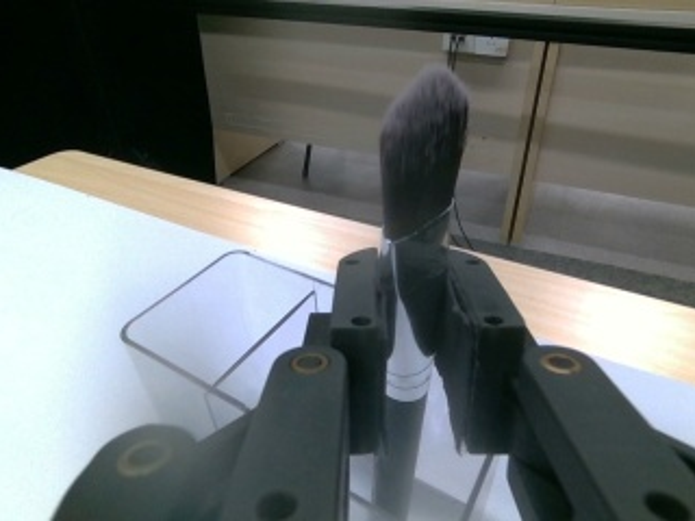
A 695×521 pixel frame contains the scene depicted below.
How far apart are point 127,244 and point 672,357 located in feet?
1.360

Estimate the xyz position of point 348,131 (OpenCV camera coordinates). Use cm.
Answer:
(0.5, -41.9, 152.9)

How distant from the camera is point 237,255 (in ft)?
0.663

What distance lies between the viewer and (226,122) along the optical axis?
5.697ft

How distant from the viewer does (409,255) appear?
0.087 m

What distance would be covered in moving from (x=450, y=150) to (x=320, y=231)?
14.33 inches

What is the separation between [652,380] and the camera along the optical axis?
26.0cm

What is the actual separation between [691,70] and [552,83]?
0.302m

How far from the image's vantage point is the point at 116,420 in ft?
0.845

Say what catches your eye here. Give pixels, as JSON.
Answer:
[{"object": "clear compartmented box", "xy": [224, 335]}, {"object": "makeup brush", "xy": [422, 140]}]

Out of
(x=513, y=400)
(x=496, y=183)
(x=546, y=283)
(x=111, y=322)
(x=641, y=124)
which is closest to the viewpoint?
(x=513, y=400)

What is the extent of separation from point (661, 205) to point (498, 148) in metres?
0.638

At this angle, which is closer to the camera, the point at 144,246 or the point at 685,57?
the point at 144,246

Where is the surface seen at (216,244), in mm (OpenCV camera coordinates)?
(-107, -13, 390)

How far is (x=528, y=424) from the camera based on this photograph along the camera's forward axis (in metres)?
0.071

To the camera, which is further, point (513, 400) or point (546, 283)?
point (546, 283)

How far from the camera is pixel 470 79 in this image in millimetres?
1269

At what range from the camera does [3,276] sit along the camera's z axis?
0.365 m
